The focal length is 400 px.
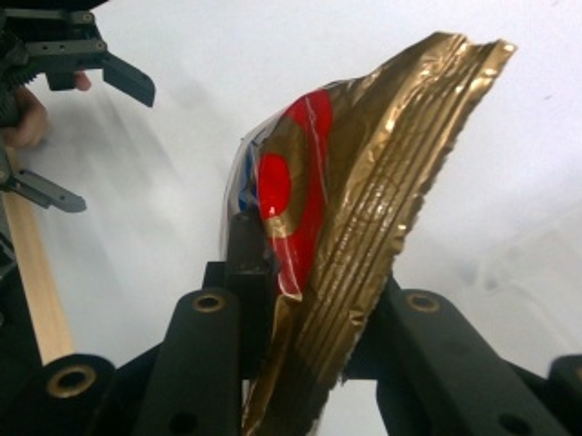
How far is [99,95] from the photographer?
0.34 meters

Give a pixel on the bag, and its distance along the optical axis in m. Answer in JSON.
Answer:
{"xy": [362, 198], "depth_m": 0.067}

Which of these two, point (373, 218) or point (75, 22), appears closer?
point (373, 218)

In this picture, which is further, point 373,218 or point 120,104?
point 120,104

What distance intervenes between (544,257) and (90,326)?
288 millimetres

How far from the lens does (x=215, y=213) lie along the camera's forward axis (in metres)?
0.28

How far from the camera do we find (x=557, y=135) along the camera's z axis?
0.28m

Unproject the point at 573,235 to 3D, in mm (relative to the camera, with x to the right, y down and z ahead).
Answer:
(168, 10, 250)

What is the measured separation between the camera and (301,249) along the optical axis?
0.247ft

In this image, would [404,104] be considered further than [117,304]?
No

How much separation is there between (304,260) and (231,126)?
25.9 cm

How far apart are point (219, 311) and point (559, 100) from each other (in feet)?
1.04

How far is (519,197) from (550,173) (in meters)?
0.03

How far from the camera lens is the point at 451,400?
0.175 feet

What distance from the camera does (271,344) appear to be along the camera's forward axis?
3.03 inches

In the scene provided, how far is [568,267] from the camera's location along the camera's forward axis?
0.794 feet

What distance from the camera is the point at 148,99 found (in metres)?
0.27

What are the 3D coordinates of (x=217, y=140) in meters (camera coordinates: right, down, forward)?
(-0.059, -0.061, 0.310)
